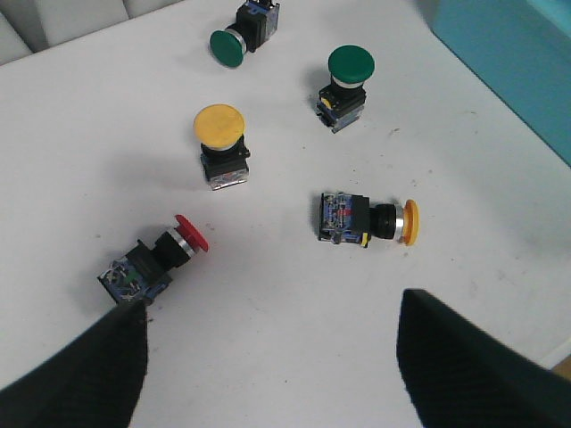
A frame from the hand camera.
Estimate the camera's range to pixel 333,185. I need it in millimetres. 389 millimetres
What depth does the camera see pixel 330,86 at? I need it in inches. 15.2 inches
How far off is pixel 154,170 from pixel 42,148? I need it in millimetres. 101 millimetres
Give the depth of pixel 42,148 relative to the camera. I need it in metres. 0.387 metres
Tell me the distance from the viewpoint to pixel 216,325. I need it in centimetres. 33.3 centimetres
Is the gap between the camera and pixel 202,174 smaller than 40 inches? Yes
